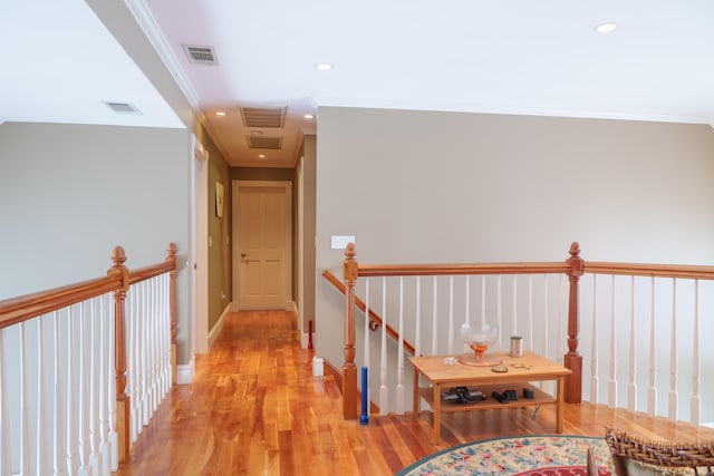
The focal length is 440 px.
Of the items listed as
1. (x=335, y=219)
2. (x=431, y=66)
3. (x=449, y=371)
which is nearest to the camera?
(x=449, y=371)

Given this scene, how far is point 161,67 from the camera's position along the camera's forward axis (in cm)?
278

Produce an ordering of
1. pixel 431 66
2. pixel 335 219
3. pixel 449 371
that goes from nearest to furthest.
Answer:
pixel 449 371
pixel 431 66
pixel 335 219

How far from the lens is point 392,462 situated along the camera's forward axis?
7.33ft

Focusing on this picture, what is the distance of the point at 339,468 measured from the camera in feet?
7.16

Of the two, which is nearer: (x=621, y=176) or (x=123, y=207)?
(x=123, y=207)

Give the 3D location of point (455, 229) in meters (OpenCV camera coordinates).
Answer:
(0.92, -0.08, 4.09)

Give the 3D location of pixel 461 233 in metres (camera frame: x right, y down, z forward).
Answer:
(0.98, -0.04, 4.10)

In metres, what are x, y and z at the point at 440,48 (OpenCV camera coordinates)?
(0.54, -1.23, 2.83)

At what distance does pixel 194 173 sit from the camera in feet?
12.7

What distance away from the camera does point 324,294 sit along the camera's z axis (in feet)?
12.6

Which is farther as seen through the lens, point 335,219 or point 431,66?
point 335,219

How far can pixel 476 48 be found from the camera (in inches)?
112

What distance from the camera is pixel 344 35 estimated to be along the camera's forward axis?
2.65 meters

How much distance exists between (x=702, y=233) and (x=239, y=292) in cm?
629

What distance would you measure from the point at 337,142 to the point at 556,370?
250cm

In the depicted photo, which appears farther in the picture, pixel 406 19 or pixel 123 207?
pixel 123 207

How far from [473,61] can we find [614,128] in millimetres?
2170

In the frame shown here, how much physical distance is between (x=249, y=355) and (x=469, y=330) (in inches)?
108

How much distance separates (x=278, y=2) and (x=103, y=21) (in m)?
0.84

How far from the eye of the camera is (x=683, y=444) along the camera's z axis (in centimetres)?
93

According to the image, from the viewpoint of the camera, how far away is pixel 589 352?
4.26 meters

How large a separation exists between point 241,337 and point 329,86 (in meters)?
3.28
